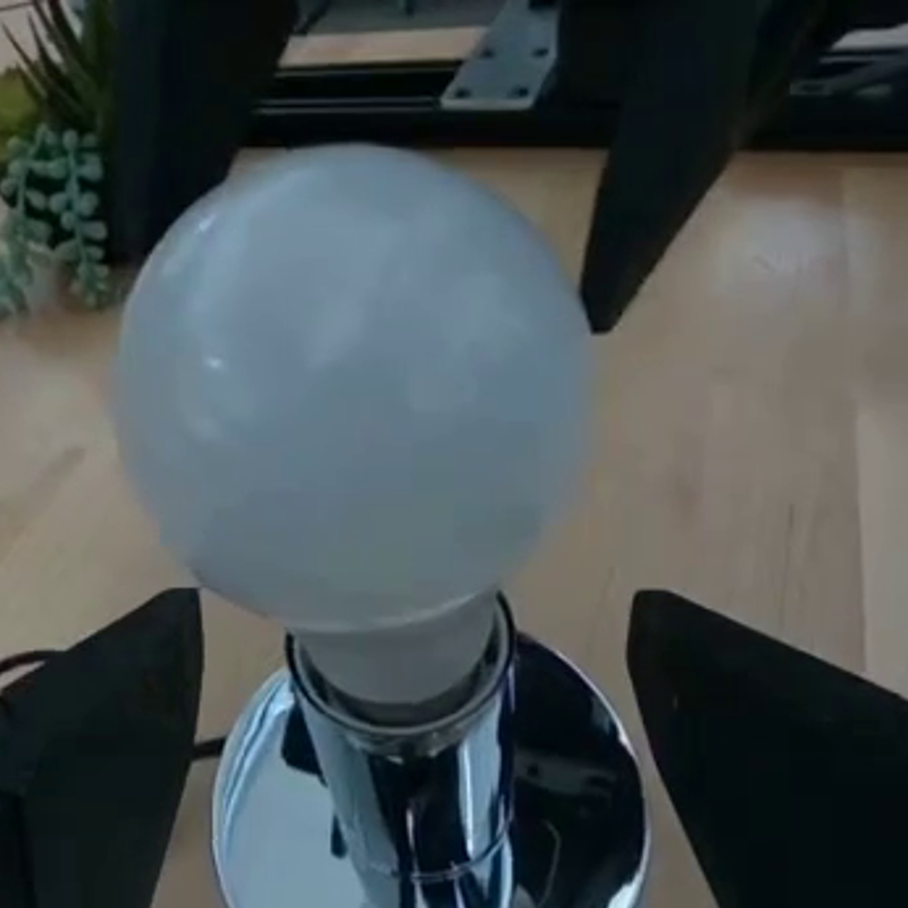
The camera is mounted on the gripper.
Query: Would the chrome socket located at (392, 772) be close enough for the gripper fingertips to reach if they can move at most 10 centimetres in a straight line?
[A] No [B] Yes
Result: [B]
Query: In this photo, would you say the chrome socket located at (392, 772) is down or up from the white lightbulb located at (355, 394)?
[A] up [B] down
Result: [B]
